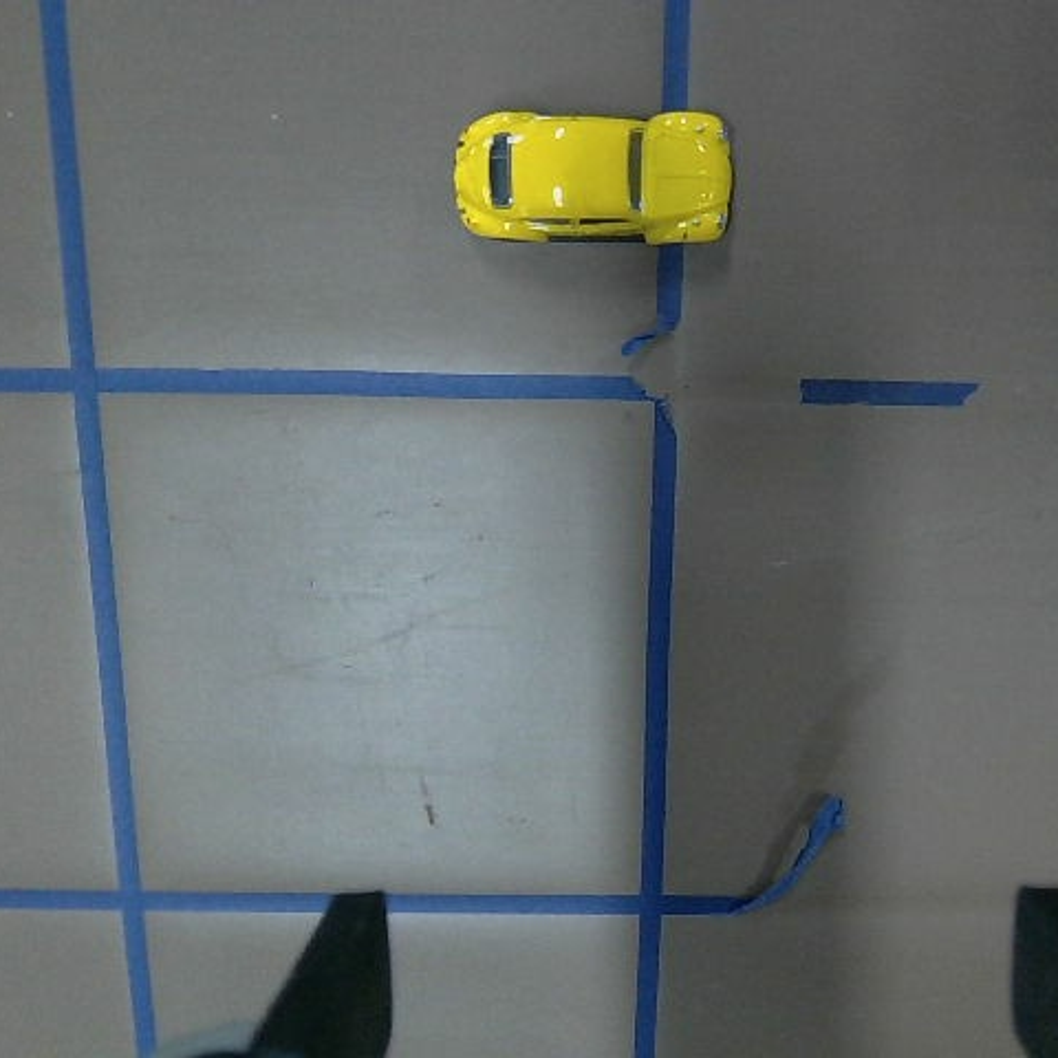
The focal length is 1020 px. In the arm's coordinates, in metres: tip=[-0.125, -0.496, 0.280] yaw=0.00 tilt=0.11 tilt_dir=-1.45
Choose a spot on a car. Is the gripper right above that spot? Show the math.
Car: pixel (541, 177)
Where the gripper would land: (646, 525)
Offset right in the image ~ -0.040 m
Offset up in the image ~ 0.139 m
Image right, in the arm's axes = (cos(yaw), sin(yaw)) = (cos(0.00), sin(0.00)) = (1.000, 0.000)
Image up, in the arm's axes = (-sin(yaw), cos(yaw)) = (0.000, 1.000)
Move = offset right * image right + offset up * image up = -0.040 * (1.000, 0.000) + 0.139 * (0.000, 1.000) = (-0.040, 0.139) m
New position = tip + move = (-0.125, -0.496) + (-0.040, 0.139) = (-0.165, -0.357) m
Distance to move = sqrt((-0.040)**2 + 0.139**2) = 0.145 m
Lined up (within 0.02 m)? 0.145 >= 0.02, so no
